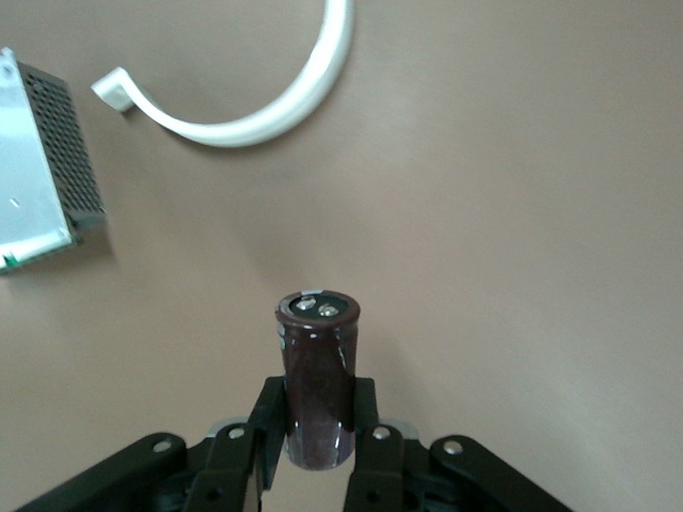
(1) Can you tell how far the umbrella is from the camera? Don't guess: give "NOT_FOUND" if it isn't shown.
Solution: NOT_FOUND
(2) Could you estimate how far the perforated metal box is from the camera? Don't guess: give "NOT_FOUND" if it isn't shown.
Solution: It's roughly 10.4 in from the lens.
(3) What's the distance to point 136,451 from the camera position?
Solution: 4.2 in or so.
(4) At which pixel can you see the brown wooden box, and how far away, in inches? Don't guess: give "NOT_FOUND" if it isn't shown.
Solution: NOT_FOUND
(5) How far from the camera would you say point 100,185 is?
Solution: Looks like 11.8 in.
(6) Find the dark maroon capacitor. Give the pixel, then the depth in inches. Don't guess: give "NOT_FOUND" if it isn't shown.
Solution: 316,374, 5.3 in
